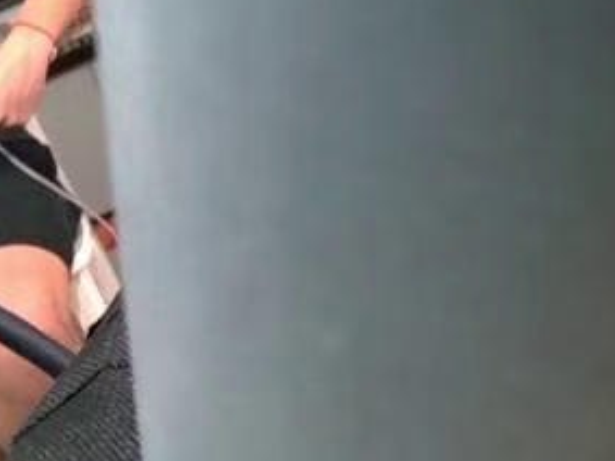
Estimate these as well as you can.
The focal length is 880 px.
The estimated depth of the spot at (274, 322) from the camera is 5 centimetres.
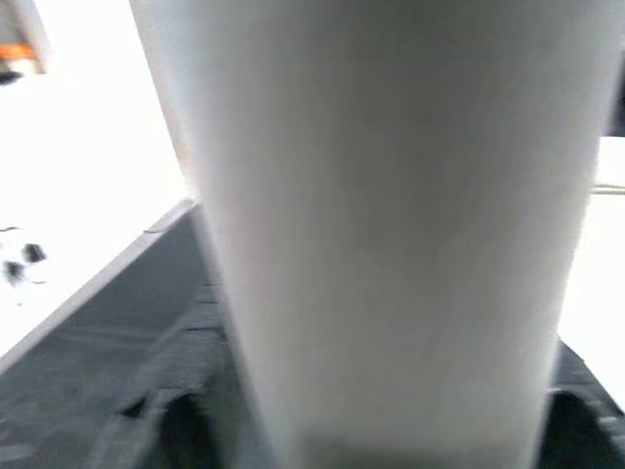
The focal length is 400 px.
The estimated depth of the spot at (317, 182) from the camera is 4 centimetres.
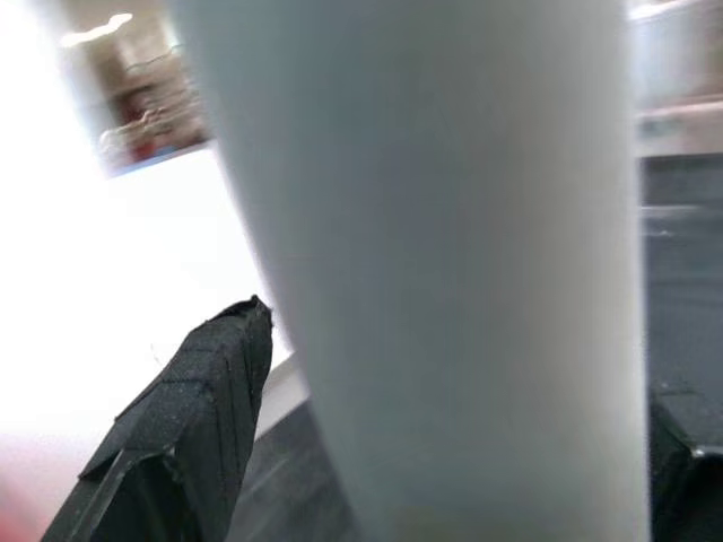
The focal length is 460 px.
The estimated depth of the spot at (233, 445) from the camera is 7 centimetres.
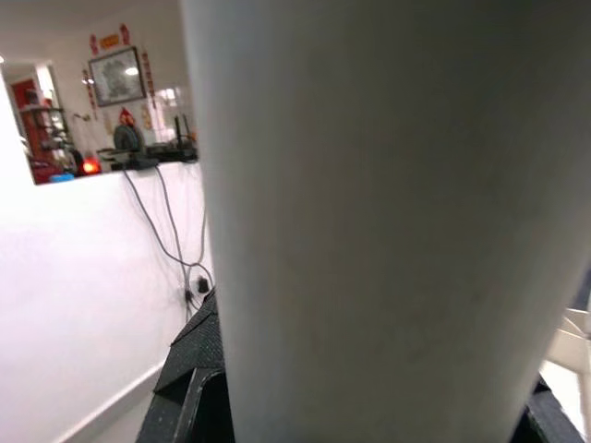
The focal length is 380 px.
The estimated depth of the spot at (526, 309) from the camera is 5 centimetres.
